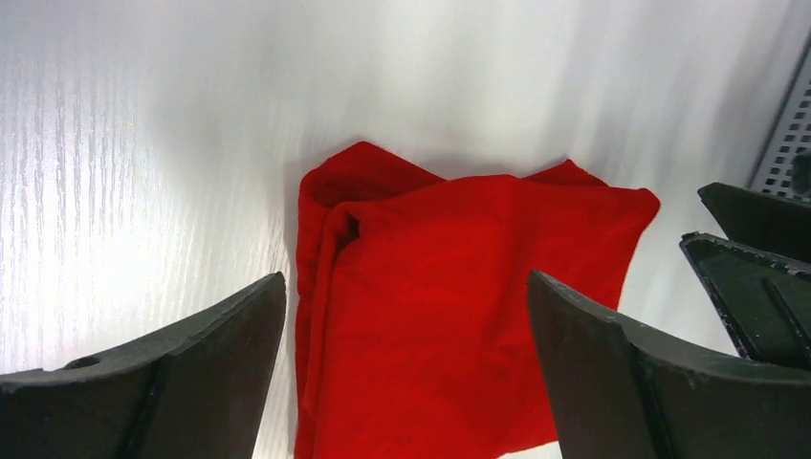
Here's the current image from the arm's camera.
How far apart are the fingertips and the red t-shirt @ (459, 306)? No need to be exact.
About 5 inches from the red t-shirt @ (459, 306).
